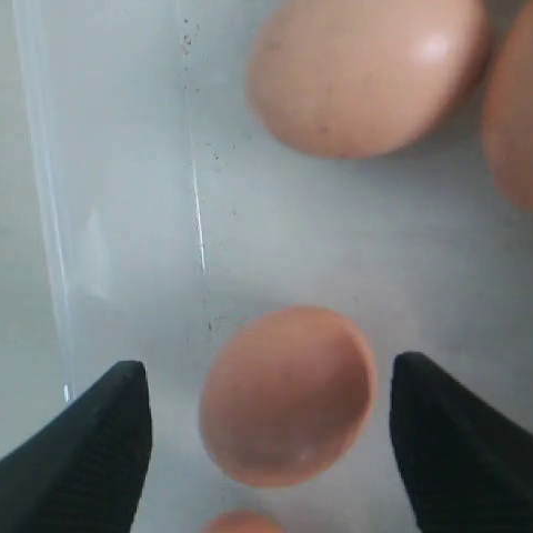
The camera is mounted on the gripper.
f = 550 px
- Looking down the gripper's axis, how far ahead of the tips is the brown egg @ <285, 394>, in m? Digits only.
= 0.013
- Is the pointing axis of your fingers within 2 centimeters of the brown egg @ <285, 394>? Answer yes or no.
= yes
